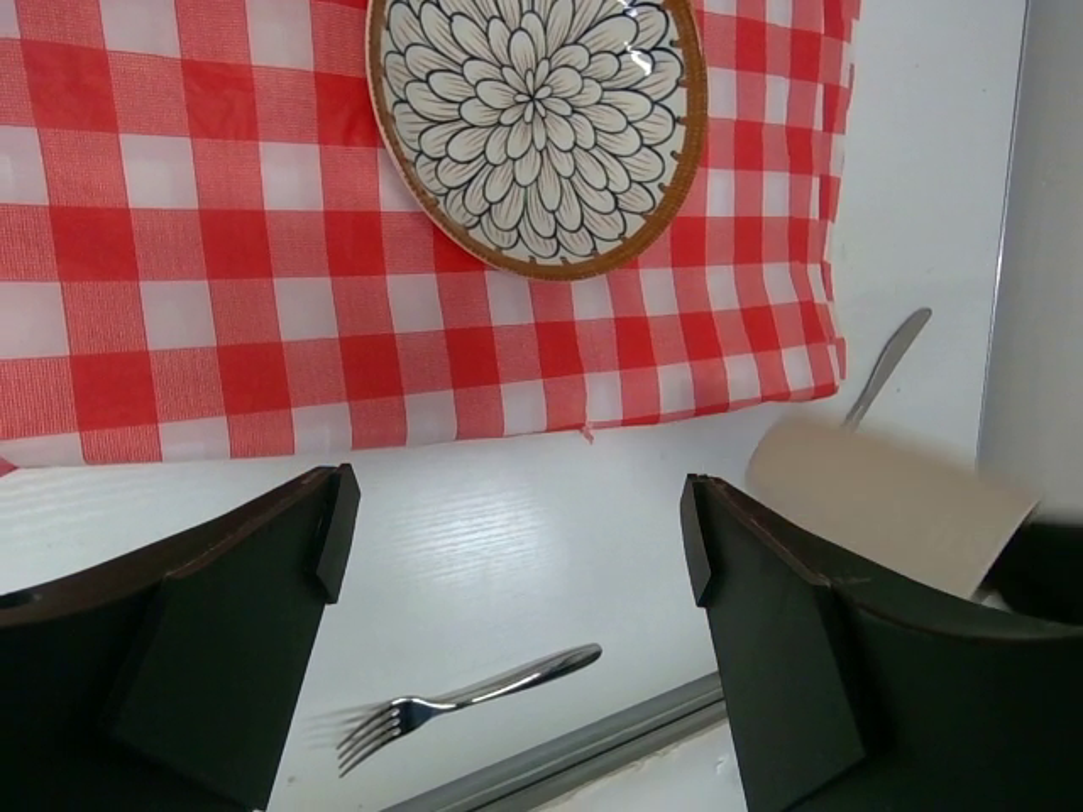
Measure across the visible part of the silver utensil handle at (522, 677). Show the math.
Actual span ≈ 12.2 cm
Opposite edges: (440, 707), (602, 650)
Span in pixels = √((602 - 440)² + (707 - 650)²) = 172 px
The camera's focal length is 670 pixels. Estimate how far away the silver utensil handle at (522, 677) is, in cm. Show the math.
Depth = focal length · actual span / span in pixels = 670 · 12.2 / 172 = 47.5 cm
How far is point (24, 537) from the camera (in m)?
0.300
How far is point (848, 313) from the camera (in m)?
0.551
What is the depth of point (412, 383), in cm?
35.3
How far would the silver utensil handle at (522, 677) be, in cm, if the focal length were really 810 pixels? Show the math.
Depth = focal length · actual span / span in pixels = 810 · 12.2 / 172 = 57.5 cm
